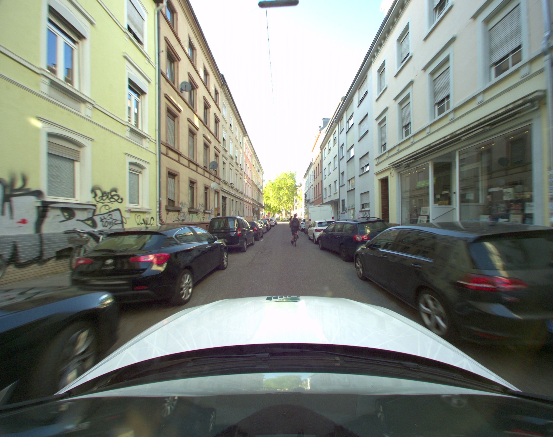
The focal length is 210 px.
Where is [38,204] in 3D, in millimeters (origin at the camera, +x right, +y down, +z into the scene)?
(-5919, -300, 5062)

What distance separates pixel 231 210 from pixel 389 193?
17.2m

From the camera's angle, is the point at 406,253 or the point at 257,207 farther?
the point at 257,207

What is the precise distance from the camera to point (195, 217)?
46.5ft

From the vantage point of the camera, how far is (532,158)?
4.86 meters

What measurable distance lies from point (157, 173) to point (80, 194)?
3739mm

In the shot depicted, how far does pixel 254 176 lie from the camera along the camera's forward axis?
4450 cm

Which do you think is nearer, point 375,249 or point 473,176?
point 375,249

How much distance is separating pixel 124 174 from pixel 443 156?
12132 mm

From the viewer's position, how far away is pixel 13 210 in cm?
458

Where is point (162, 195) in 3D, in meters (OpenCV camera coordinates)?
(-5.90, -1.08, 10.34)

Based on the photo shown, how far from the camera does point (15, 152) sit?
4656 mm

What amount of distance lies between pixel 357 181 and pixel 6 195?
55.9ft

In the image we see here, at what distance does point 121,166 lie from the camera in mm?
7722

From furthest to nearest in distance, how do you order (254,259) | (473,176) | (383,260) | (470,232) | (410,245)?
(473,176) > (254,259) > (383,260) > (410,245) > (470,232)

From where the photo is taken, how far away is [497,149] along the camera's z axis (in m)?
8.03

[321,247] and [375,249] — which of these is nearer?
[375,249]

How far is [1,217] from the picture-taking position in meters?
4.42

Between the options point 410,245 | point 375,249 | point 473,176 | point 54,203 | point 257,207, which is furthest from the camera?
point 257,207

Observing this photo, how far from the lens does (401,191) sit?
10449 millimetres

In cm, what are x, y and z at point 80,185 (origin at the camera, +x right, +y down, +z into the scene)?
(-611, -97, 633)

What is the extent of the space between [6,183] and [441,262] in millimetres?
8375

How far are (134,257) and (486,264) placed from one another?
477 cm
